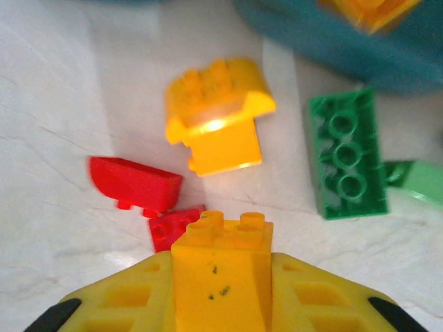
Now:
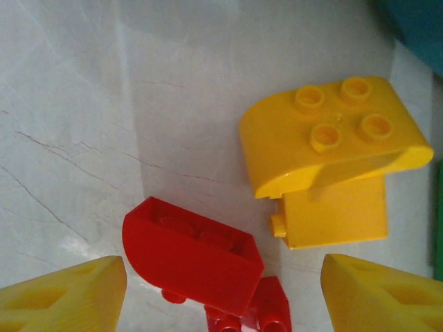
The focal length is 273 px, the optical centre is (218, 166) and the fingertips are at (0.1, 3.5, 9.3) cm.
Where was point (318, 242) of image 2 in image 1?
[216, 169]
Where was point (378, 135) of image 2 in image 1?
[229, 90]
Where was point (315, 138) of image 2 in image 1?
[192, 97]
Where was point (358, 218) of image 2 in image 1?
[240, 150]
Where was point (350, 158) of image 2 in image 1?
[210, 106]
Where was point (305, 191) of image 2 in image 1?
[201, 136]
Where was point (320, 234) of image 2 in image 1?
[217, 163]
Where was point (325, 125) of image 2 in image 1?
[199, 90]
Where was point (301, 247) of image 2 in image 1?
[206, 174]
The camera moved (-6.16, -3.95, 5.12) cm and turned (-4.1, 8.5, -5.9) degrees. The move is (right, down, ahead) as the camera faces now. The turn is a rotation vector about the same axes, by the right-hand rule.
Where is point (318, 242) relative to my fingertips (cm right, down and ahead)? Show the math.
Match in image 1: (216, 169)
Lens distortion: small
Without the rotation = (216, 169) rotated by (4.1, -8.5, 5.9) degrees = (176, 147)
Shift in x = 176 − 318 = -142 px
Pixels from centre = 176 − 218 = -42 px
Depth = (focal length × move right − pixels from centre × move ahead) / shift = (273 × (-6.16) − (-42) × 5.12) / (-142) = (-1681.68 − (-215.04)) / (-142) = -1466.64 / (-142) = 10.3 cm
Right of the camera = (x − centre x) × depth / focal length = (318 − 218) × 10.3 / 273 = 3.8 cm
Down from the camera = (y − centre y) × depth / focal length = (242 − 166) × 10.3 / 273 = 2.9 cm
From the fingertips = (right, down, depth) − fingertips = (3.8, 2.9, 10.3) − (0.1, 3.5, 9.3) = (3.7, -0.6, 1.0) cm
Between the fingers? maybe
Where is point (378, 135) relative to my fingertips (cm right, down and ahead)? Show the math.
Match in image 1: (229, 90)
Lens distortion: small
Without the rotation = (229, 90) rotated by (4.1, -8.5, 5.9) degrees = (197, 68)
Shift in x = 197 − 378 = -181 px
Pixels from centre = 197 − 218 = -21 px
Depth = (focal length × move right − pixels from centre × move ahead) / shift = (273 × (-6.16) − (-21) × 5.12) / (-181) = (-1681.68 − (-107.52)) / (-181) = -1574.16 / (-181) = 8.7 cm
Right of the camera = (x − centre x) × depth / focal length = (378 − 218) × 8.7 / 273 = 5.1 cm
Down from the camera = (y − centre y) × depth / focal length = (135 − 166) × 8.7 / 273 = -1.0 cm
From the fingertips = (right, down, depth) − fingertips = (5.1, -1.0, 8.7) − (0.1, 3.5, 9.3) = (5.0, -4.5, -0.6) cm
Between the fingers? no
